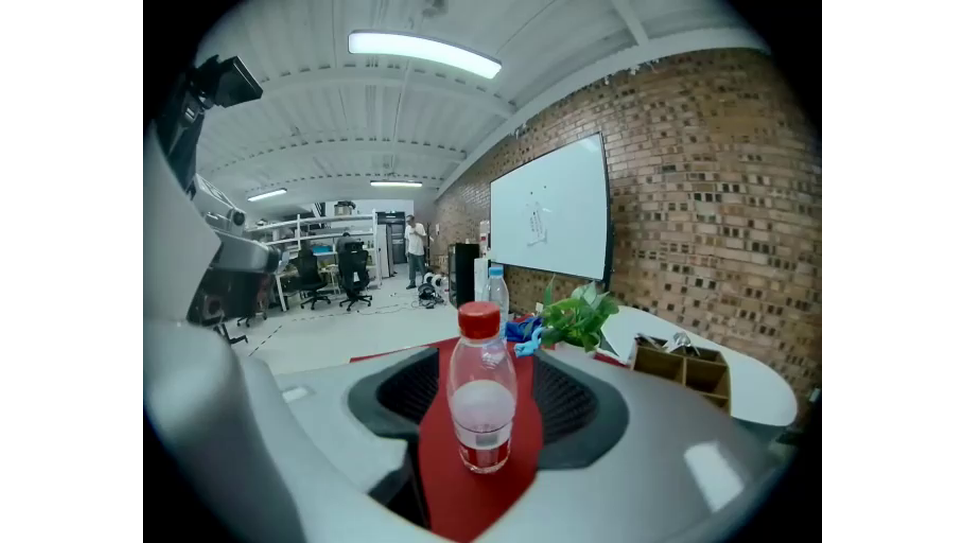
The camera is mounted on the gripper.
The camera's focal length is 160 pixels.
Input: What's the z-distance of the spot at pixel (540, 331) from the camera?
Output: 1.5 ft
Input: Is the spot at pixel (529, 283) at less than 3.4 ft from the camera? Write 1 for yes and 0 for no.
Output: 0
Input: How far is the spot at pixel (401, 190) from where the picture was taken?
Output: 13.8 ft
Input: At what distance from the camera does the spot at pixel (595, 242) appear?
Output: 2.7 ft
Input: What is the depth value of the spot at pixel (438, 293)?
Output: 10.2 ft
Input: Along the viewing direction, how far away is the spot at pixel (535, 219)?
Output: 4.0 ft
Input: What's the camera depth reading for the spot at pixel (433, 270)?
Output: 13.4 ft
